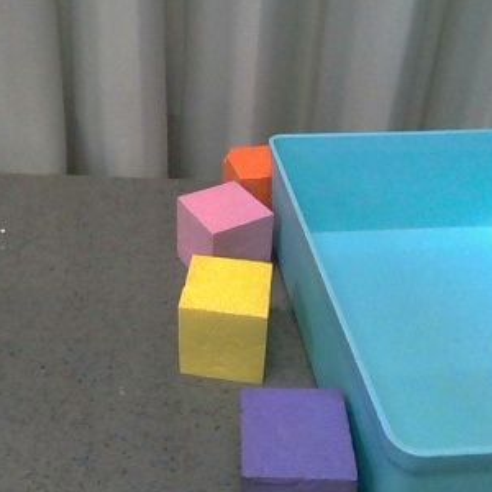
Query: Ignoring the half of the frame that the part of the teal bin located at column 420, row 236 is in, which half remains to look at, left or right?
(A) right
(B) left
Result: (B)
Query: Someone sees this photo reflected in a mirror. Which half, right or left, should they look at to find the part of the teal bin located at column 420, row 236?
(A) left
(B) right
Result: (A)
